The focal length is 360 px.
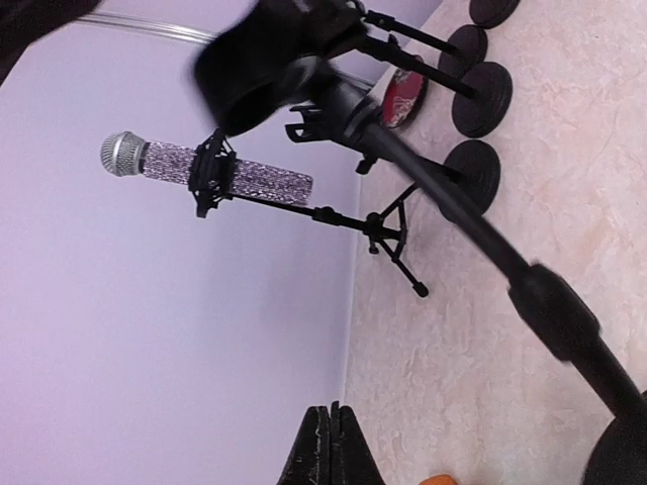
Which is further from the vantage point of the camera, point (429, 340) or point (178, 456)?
point (178, 456)

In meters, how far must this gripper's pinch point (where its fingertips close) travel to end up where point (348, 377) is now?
0.572

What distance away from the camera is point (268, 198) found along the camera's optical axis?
0.380 meters

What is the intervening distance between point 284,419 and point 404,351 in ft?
0.932

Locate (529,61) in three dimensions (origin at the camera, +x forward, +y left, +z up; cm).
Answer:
(34.8, -25.0, 22.3)

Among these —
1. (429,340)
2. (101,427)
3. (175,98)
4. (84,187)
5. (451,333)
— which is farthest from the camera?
(175,98)

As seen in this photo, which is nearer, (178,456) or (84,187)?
(178,456)

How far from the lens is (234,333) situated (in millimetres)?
624

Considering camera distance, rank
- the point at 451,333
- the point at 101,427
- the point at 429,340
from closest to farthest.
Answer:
the point at 451,333, the point at 429,340, the point at 101,427

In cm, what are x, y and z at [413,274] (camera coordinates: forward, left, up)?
(51.5, -13.1, -4.6)

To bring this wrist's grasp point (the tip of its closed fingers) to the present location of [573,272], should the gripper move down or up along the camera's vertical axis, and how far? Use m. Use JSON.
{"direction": "up", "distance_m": 0.025}

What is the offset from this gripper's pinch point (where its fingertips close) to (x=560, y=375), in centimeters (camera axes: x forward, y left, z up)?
(15.4, -20.3, -6.4)

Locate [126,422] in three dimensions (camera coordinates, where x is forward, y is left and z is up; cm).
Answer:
(51.0, 35.0, -31.8)

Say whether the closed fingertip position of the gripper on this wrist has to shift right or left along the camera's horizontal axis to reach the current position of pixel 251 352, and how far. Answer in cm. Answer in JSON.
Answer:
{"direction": "left", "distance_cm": 13.6}

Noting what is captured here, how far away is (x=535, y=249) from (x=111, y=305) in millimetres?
654

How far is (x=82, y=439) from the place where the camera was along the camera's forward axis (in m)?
0.470

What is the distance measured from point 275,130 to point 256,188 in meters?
0.462

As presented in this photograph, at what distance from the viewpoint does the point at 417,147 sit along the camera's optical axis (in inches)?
22.89

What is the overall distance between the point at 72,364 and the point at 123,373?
4.07 inches

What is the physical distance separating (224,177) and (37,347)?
51.6 cm

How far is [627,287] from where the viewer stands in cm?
20.8

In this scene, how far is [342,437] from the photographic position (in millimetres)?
74

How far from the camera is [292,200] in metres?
0.383

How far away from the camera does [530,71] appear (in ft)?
1.135

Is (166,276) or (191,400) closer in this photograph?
(191,400)

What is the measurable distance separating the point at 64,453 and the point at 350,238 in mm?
730

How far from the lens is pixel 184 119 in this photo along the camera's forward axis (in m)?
0.718
